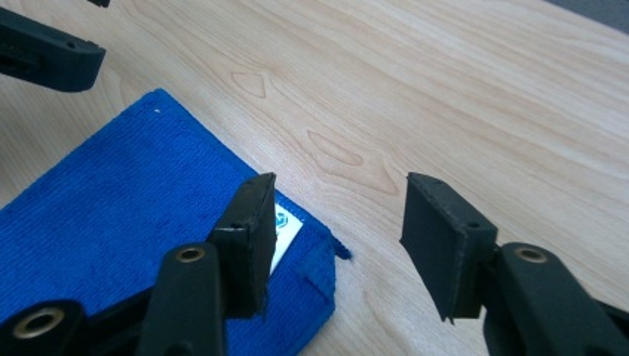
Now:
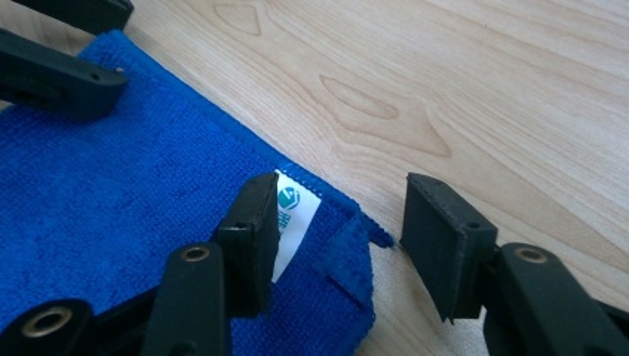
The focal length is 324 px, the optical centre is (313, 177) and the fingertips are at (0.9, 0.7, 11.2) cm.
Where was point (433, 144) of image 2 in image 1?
[387, 185]
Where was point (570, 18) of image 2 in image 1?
[494, 94]
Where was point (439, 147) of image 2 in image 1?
[391, 188]
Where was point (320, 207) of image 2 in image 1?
[302, 229]
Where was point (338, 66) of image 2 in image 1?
[322, 124]
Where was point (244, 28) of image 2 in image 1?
[253, 92]
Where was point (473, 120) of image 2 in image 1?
[417, 169]
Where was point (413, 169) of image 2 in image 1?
[370, 204]
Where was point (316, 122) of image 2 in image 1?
[302, 165]
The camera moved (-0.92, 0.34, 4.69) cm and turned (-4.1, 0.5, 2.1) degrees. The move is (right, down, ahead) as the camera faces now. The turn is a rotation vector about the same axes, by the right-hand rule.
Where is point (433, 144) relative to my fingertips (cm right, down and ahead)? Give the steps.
Same point in image 1: (387, 185)
Lens distortion: small
Without the rotation = (387, 185) rotated by (4.1, -0.5, -2.1) degrees = (384, 159)
Shift in x = 384 − 433 = -49 px
Pixels from centre = 384 − 313 = 71 px
Depth = (focal length × move right − pixels from centre × move ahead) / shift = (324 × (-0.92) − 71 × 4.69) / (-49) = (-298.08 − 332.99) / (-49) = -631.07 / (-49) = 12.9 cm
Right of the camera = (x − centre x) × depth / focal length = (433 − 313) × 12.9 / 324 = 4.8 cm
Down from the camera = (y − centre y) × depth / focal length = (144 − 177) × 12.9 / 324 = -1.3 cm
Offset = (right, down, depth) − fingertips = (4.8, -1.3, 12.9) − (0.9, 0.7, 11.2) = (3.9, -2.0, 1.7) cm
Between the fingers? no
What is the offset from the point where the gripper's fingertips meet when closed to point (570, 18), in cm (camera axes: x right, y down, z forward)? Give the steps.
Same point in image 1: (494, 94)
Lens distortion: small
Without the rotation = (494, 94) rotated by (4.1, -0.5, -2.1) degrees = (491, 63)
Shift in x = 491 − 570 = -79 px
Pixels from centre = 491 − 313 = 178 px
Depth = (focal length × move right − pixels from centre × move ahead) / shift = (324 × (-0.92) − 178 × 4.69) / (-79) = (-298.08 − 834.82) / (-79) = -1132.9 / (-79) = 14.3 cm
Right of the camera ≈ 11.5 cm
Down from the camera ≈ -7.1 cm
Offset = (right, down, depth) − fingertips = (11.5, -7.1, 14.3) − (0.9, 0.7, 11.2) = (10.6, -7.8, 3.1) cm
Between the fingers? no
